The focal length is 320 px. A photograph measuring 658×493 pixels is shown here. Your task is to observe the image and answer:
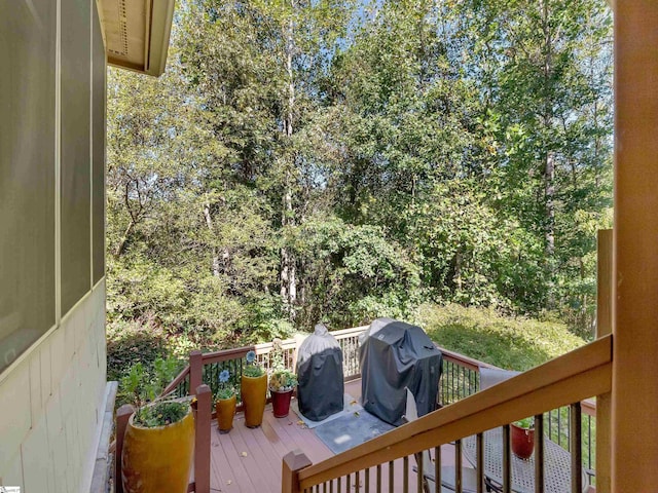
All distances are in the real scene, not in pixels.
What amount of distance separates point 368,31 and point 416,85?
198 cm

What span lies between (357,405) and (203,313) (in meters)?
3.72

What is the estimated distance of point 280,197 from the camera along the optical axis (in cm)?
793

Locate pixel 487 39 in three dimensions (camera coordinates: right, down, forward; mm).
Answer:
(3678, -4796, 7309)

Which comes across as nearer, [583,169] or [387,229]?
[583,169]

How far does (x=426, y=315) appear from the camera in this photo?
24.4ft

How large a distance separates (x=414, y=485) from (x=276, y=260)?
216 inches

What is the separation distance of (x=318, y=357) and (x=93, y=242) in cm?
306

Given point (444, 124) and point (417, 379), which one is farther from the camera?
point (444, 124)

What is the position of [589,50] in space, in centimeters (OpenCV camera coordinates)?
(472, -355, 572)

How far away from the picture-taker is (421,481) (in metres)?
1.05

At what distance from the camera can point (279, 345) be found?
15.3ft

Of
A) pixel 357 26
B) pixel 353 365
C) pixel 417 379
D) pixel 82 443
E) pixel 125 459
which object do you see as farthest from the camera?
pixel 357 26

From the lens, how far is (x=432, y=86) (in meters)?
7.78

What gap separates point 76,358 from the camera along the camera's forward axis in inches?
49.9

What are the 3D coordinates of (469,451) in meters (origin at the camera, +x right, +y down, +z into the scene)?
(1.06, 1.55, 2.39)

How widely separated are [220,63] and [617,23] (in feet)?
26.7

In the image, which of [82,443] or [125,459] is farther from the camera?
[125,459]

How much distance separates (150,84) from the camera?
6.24 metres

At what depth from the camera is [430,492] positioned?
2.22 meters

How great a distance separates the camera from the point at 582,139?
5863mm

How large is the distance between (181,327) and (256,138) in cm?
449

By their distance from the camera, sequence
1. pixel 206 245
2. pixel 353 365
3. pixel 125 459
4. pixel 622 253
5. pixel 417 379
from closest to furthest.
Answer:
pixel 622 253 < pixel 125 459 < pixel 417 379 < pixel 353 365 < pixel 206 245
